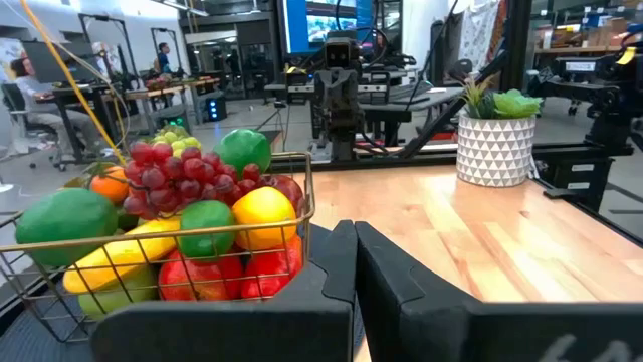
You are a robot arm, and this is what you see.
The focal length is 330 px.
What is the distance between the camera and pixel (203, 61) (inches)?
Approximately 214.7 inches
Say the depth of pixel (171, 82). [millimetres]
Approximately 4868 millimetres
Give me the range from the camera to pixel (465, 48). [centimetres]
Approximately 517.8 centimetres
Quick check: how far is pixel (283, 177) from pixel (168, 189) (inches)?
Approximately 6.0 inches
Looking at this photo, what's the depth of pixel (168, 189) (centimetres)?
Approximately 28.8 centimetres
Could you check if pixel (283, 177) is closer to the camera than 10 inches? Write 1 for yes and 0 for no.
0
